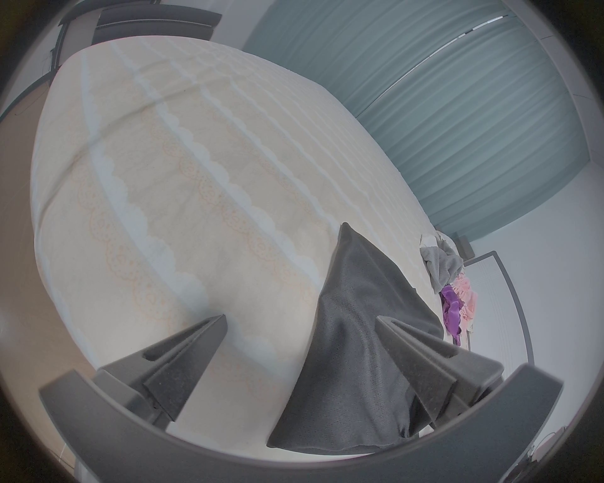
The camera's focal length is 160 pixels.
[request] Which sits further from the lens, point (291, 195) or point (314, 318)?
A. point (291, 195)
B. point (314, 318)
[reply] A
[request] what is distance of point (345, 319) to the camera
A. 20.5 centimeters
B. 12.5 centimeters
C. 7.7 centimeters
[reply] B
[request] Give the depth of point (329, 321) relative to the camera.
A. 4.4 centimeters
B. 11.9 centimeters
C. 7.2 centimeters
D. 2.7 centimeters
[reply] B
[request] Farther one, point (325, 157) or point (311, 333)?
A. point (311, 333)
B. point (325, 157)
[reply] B
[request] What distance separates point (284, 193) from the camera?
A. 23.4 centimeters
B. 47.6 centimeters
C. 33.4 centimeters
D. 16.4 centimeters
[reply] D
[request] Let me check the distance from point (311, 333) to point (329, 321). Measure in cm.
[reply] 1.7 centimeters.
